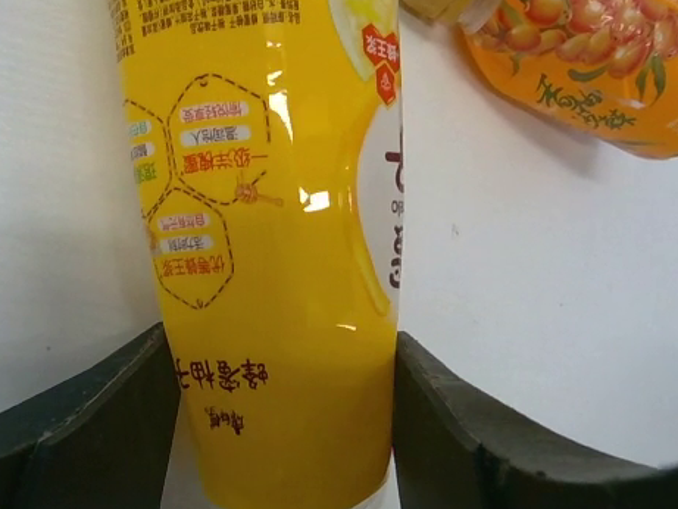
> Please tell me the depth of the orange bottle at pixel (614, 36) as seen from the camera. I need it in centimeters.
18.5
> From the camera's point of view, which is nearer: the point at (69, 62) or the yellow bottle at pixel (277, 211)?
yellow bottle at pixel (277, 211)
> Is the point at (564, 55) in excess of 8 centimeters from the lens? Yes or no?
yes
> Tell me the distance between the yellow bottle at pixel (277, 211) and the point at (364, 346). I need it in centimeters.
3.3
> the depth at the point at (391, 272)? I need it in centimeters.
12.1
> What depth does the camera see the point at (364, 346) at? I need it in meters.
0.117
